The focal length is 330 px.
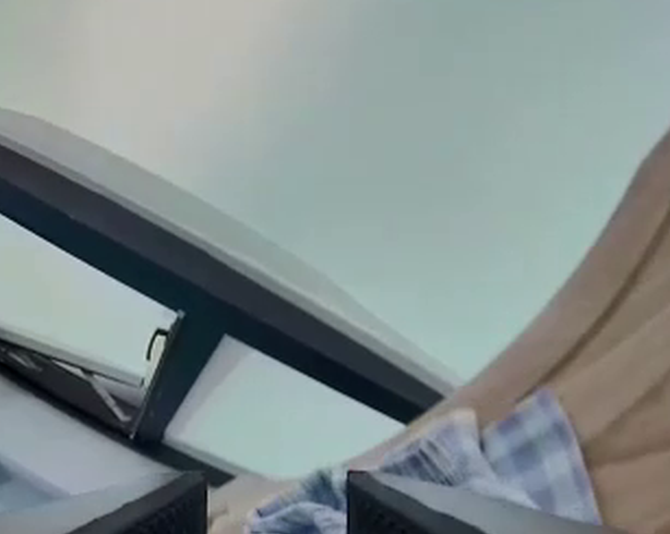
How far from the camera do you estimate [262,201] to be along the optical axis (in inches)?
21.29

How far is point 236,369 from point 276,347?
23.5 centimetres

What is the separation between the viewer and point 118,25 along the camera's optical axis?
380 millimetres

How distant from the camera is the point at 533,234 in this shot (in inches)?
20.84

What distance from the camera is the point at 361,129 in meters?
0.47

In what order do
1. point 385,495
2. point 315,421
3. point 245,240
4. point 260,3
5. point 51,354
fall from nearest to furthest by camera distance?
point 385,495 → point 260,3 → point 245,240 → point 315,421 → point 51,354

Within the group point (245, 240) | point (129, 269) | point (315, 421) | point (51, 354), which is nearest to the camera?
point (129, 269)

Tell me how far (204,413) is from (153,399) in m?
0.16

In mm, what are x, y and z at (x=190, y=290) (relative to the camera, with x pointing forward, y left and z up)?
(515, 239, -37)

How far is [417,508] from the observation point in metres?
0.07

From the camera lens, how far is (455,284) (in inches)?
23.43

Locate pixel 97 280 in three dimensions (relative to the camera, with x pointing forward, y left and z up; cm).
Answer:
(74.5, 63.2, -2.1)

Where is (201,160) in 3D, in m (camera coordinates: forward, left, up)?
(0.505, 0.211, 0.180)

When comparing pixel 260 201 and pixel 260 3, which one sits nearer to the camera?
pixel 260 3

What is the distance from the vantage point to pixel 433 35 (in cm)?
39.5

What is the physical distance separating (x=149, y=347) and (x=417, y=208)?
0.86 m

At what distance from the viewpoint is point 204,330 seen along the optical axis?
2.023ft

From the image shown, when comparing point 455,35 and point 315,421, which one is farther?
point 315,421

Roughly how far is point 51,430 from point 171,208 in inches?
40.88

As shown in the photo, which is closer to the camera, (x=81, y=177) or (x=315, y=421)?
(x=81, y=177)

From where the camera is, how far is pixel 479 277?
0.58 metres

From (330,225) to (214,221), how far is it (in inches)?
8.11

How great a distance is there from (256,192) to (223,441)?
89.5 centimetres
